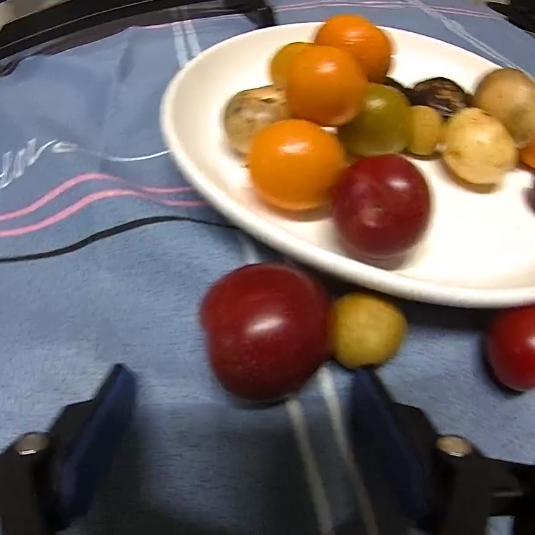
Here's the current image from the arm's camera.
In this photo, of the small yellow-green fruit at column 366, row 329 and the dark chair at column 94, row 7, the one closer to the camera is the small yellow-green fruit.
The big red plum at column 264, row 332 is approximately 0.034 metres in width.
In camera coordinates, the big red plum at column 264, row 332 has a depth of 0.096 metres.
